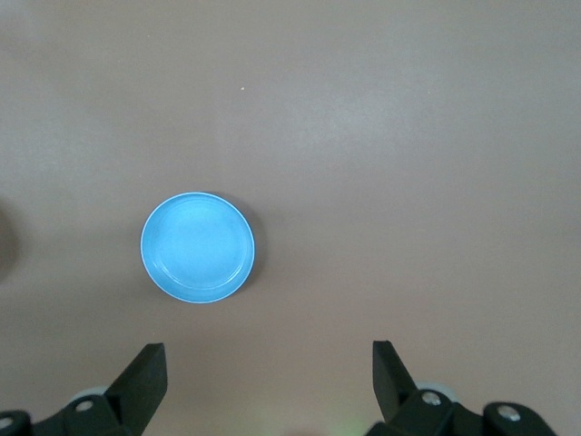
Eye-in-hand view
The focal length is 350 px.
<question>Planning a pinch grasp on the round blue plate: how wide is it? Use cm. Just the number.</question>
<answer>19</answer>
